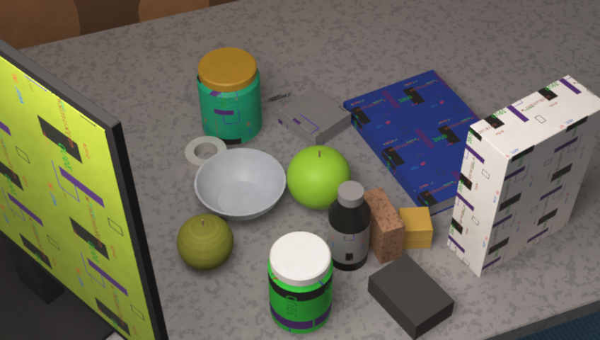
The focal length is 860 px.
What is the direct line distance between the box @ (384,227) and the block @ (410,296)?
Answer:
0.087 m
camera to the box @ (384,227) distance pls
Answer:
1.020 m
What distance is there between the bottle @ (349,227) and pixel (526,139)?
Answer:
0.223 m
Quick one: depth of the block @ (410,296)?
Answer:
0.993 m
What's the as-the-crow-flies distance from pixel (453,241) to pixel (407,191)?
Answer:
0.108 m
